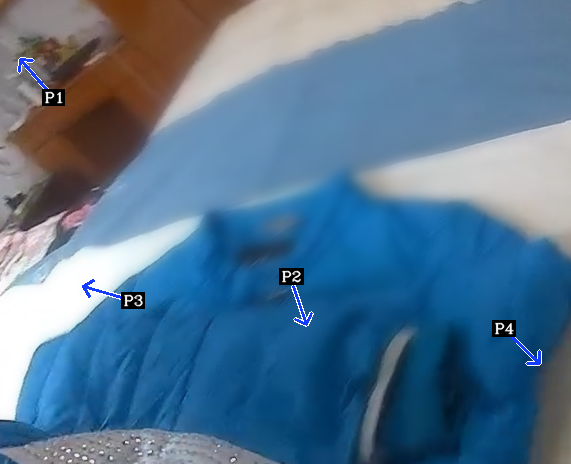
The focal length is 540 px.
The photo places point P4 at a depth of 0.258 m.
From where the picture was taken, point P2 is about 0.330 m away.
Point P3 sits 0.677 m from the camera.
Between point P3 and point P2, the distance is 0.447 m.
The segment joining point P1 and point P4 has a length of 3.629 m.
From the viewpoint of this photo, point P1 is 3.136 m away.
